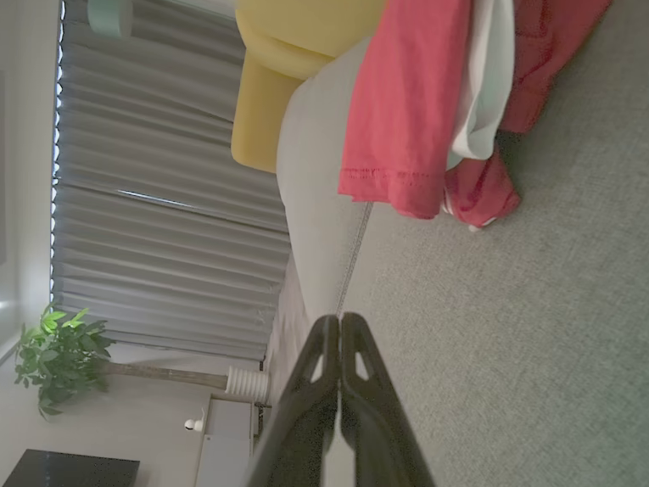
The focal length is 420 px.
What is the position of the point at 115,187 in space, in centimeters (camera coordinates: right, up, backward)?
(-177.3, 47.2, -365.8)

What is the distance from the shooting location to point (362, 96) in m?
0.267

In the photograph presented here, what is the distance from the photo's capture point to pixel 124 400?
10.806 ft

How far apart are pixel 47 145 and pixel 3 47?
2.343 ft

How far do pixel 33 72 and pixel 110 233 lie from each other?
1327 mm

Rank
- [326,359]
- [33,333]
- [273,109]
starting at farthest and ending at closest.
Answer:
[33,333], [273,109], [326,359]

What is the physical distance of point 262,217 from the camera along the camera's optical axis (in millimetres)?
3886

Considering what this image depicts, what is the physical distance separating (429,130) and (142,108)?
3779mm

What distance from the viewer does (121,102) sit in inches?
136.59

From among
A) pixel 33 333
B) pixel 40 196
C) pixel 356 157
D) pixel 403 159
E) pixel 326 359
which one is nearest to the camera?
pixel 326 359

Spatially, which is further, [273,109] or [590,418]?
[273,109]

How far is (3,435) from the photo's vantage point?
2.750 m

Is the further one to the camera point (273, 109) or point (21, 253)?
point (21, 253)

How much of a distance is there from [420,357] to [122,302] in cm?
426.4

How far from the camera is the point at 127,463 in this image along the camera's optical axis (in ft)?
8.691

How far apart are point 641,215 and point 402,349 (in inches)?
6.22

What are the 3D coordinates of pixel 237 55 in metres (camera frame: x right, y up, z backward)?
(-0.684, 1.465, -3.476)

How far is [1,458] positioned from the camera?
8.436 feet

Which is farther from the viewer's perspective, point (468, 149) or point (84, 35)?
point (84, 35)

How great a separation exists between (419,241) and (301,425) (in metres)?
0.221

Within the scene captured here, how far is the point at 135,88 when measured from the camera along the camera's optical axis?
345.7cm

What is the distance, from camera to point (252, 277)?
13.310 ft

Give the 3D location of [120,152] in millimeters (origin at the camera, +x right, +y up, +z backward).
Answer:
(-1685, 744, -3578)
